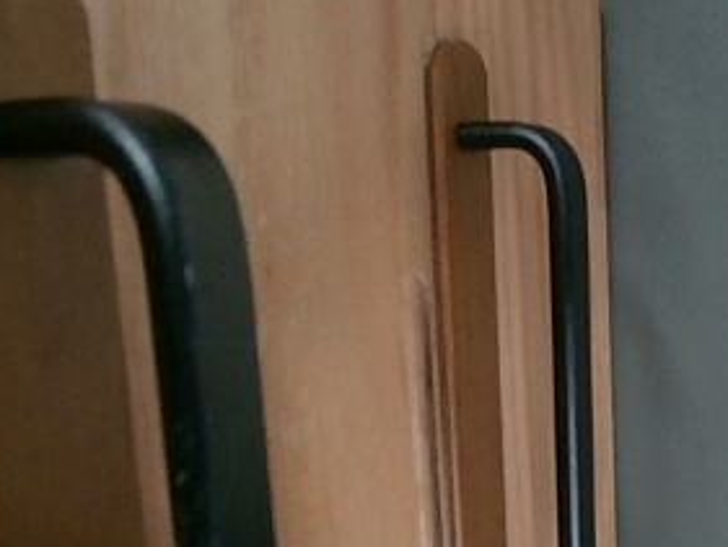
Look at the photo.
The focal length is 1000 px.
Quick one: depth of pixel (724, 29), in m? 0.352 meters
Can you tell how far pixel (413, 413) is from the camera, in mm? 243 millimeters
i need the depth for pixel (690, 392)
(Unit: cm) 37.1 centimeters
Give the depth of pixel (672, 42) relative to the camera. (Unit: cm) 36.2 centimeters
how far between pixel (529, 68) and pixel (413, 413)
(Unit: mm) 126 millimeters
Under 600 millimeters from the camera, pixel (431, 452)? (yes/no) yes
